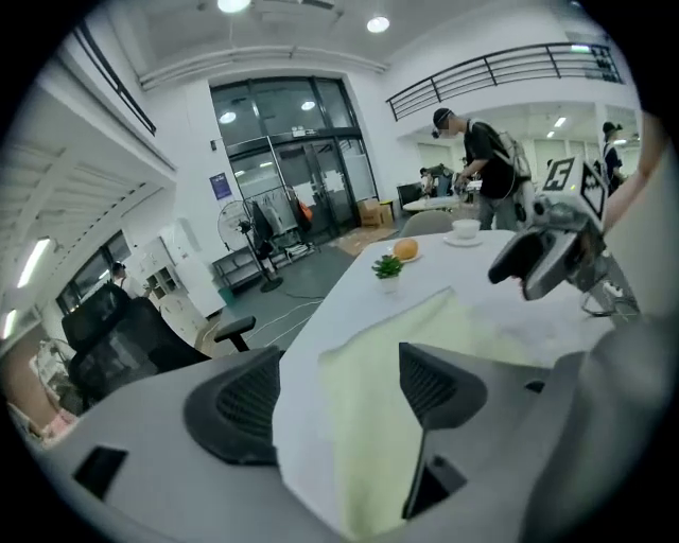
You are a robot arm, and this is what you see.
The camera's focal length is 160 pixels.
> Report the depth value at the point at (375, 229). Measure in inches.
around 142.8 in
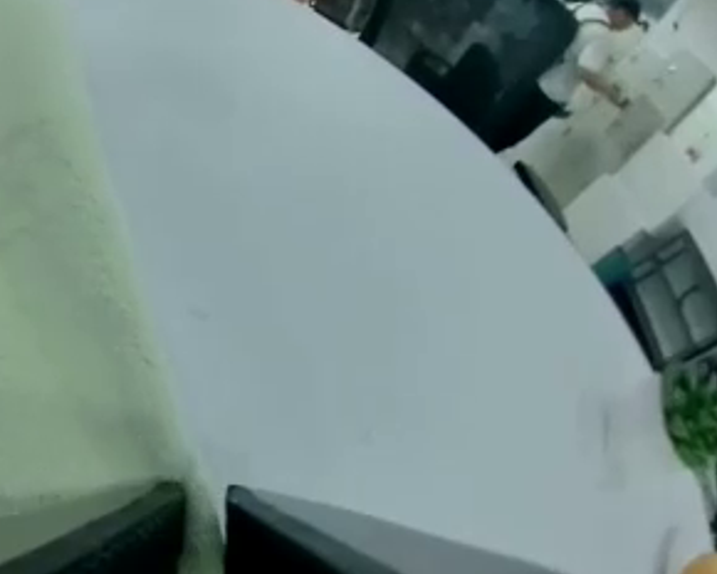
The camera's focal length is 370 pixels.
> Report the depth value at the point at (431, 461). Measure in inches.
around 6.2 in
